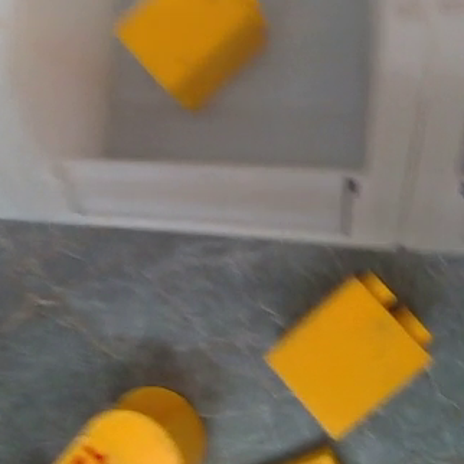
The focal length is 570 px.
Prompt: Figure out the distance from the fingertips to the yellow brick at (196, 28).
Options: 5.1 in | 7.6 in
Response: 5.1 in

